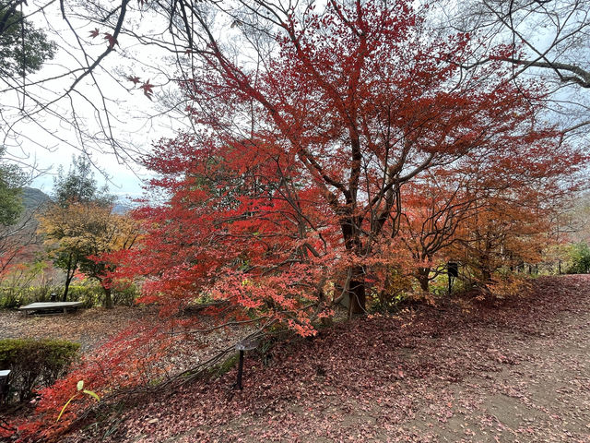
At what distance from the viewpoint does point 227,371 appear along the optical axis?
407cm

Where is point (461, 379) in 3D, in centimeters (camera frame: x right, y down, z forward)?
(214, 203, 331)

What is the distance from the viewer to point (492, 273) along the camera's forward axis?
666cm

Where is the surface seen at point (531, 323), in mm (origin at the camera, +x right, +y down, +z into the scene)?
(4786, 2062, 5219)

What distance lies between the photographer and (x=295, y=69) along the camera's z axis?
172 inches

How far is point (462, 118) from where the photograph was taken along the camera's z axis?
439 cm

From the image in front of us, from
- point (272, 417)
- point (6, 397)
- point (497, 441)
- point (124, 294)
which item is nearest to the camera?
point (497, 441)

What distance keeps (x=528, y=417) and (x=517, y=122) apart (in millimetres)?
4792

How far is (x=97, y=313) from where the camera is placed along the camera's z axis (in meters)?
9.61

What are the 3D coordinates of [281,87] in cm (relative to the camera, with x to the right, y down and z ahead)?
(-24, -241, 464)

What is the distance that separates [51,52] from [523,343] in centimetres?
779

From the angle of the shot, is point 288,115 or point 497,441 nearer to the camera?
point 497,441

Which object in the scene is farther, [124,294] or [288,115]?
[124,294]

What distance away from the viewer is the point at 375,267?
17.0 ft

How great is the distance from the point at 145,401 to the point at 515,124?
7633 millimetres

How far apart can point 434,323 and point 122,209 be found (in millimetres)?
13228

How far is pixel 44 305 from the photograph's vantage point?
9.14m

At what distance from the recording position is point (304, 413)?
2.88 metres

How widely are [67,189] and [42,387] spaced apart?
15.3m

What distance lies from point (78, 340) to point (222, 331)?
3.98m

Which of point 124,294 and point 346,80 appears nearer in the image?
point 346,80

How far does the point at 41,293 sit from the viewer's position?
1055 cm

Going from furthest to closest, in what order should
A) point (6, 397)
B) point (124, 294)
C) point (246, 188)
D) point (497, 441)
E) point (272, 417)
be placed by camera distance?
1. point (124, 294)
2. point (246, 188)
3. point (6, 397)
4. point (272, 417)
5. point (497, 441)
